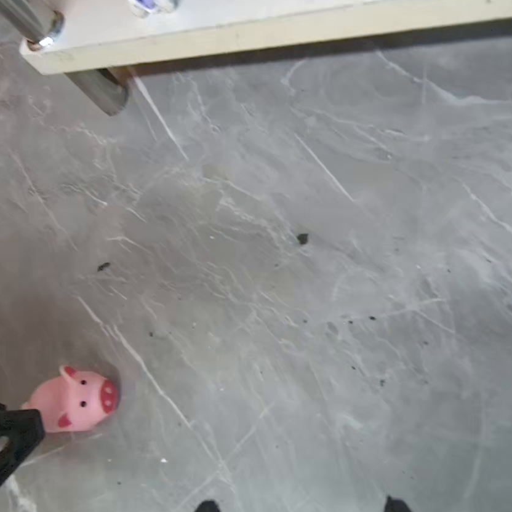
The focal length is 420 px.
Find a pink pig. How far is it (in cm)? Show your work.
Pixel: (74, 400)
Edge pixels: (52, 379), (96, 423)
Apparent size = √((96 − 52)² + (423 − 379)²) = 62 px
Actual size ≈ 3.4 cm
Depth = focal length × actual size / apparent size = 420 × 3.4 / 62 = 23.0 cm
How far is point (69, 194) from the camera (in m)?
0.32
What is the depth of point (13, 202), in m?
0.34
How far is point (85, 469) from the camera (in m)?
0.24
